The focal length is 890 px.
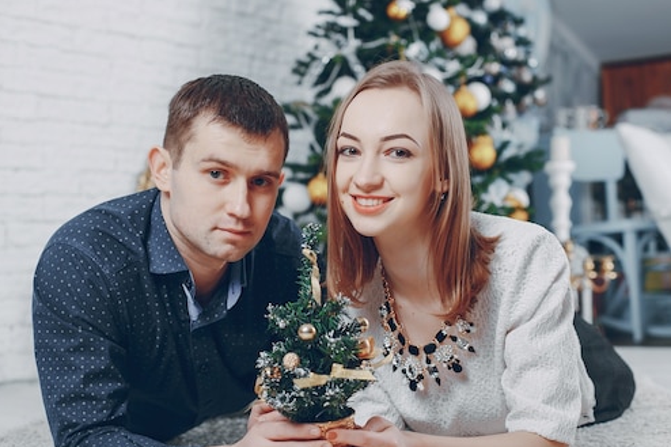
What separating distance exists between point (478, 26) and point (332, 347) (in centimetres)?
268

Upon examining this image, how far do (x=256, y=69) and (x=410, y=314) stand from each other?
2.48 m

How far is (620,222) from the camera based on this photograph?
14.6 ft

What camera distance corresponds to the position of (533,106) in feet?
15.3

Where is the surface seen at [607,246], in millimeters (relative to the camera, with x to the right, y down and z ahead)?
(1435, 122, 4685)

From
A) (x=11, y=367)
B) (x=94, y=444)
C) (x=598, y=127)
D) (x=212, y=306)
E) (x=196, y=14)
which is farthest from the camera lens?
(x=598, y=127)

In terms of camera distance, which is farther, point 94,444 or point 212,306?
point 212,306

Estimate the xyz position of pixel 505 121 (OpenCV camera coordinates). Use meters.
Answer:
(0.71, -0.42, 3.71)

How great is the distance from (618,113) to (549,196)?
3041mm

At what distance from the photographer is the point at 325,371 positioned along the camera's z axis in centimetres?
122

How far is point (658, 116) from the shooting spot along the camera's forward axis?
248 inches

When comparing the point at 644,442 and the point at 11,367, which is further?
the point at 11,367

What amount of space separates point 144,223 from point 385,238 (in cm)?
44

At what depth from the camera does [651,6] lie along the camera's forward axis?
5872 mm

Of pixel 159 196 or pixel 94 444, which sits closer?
pixel 94 444

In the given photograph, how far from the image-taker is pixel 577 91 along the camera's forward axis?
6.88 meters

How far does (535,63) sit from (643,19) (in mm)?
2870

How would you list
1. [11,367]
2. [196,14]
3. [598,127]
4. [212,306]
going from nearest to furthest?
[212,306], [11,367], [196,14], [598,127]

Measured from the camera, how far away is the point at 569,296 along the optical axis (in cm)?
149

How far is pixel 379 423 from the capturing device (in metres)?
1.27

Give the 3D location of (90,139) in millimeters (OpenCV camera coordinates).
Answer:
(-890, -306, 3226)

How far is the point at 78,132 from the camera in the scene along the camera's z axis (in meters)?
3.19

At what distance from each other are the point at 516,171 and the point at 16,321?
6.08ft
